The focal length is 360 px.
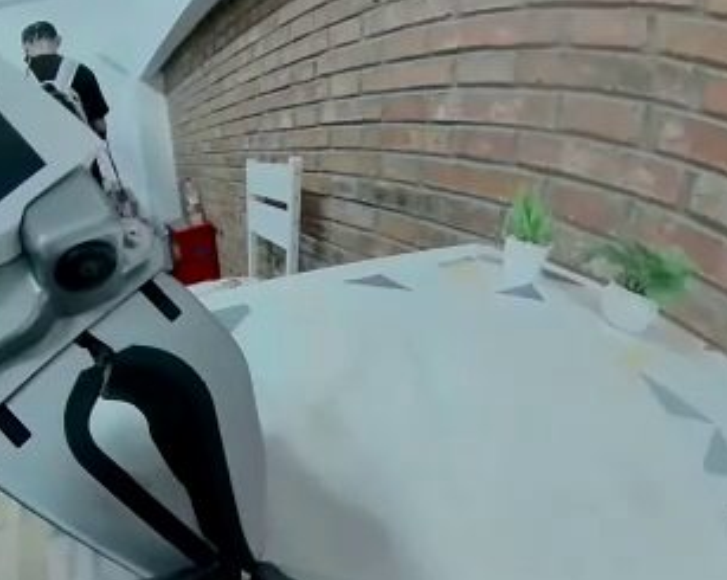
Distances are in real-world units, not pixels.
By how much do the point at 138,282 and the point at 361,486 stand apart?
0.14 metres

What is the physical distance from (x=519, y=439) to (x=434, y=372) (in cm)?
7.6

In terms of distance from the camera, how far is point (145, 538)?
0.07 meters

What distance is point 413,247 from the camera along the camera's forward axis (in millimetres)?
771

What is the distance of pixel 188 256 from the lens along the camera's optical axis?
5.764 ft

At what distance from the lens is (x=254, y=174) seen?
3.770ft

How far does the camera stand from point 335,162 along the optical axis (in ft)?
3.02

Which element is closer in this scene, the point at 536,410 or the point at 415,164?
the point at 536,410

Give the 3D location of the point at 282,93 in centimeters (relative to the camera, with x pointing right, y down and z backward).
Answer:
(-20.1, -58.1, -103.1)

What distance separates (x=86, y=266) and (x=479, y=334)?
30.6cm

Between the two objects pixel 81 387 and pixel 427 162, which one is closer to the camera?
pixel 81 387

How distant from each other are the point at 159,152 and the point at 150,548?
2.62 metres

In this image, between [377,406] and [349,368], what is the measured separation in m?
0.04

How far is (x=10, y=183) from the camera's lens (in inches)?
2.46

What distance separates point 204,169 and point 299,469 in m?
1.86

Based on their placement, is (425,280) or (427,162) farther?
(427,162)

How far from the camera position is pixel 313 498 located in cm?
14.6

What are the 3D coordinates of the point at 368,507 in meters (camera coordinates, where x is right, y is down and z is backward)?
(0.007, 0.097, -0.146)

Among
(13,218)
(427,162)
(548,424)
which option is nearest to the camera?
(13,218)

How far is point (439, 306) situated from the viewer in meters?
0.37

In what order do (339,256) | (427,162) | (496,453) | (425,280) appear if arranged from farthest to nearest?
(339,256)
(427,162)
(425,280)
(496,453)

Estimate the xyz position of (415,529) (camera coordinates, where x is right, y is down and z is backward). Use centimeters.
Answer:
(2.9, 10.2, -13.9)

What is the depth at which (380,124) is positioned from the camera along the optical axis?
0.78 metres
